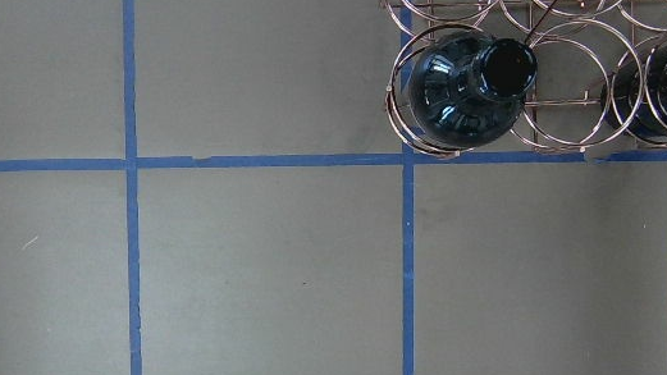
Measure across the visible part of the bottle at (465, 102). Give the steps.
Real size ≈ 7.0 cm
Edge pixels: (454, 147), (484, 33)
Size in pixels = √((484 - 454)² + (147 - 33)²) = 118 px
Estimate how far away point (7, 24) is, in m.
0.519
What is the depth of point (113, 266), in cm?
52.8
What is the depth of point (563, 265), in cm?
52.3
